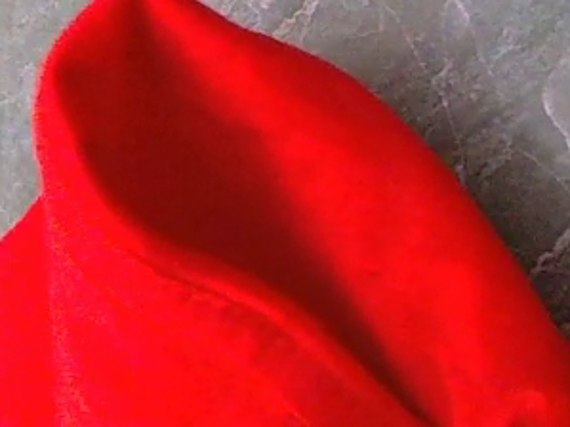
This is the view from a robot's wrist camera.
The actual distance between the spot at x=39, y=405 and the spot at x=269, y=313 is close to 66 millimetres.
The depth of the spot at x=107, y=176 is 101 millimetres.
The camera is separated from the spot at x=60, y=294 by 115 millimetres.
The spot at x=39, y=405 is more remote from the camera than the spot at x=269, y=313 by 44 millimetres.
The depth of the spot at x=300, y=185 is 103 millimetres.
From where the picture was taken, the spot at x=296, y=344 is about 98 millimetres away.
Looking through the camera, the spot at x=468, y=65 is about 114 millimetres away.
A straight line from the spot at x=468, y=65 to the spot at x=300, y=185 would be 34 millimetres long.
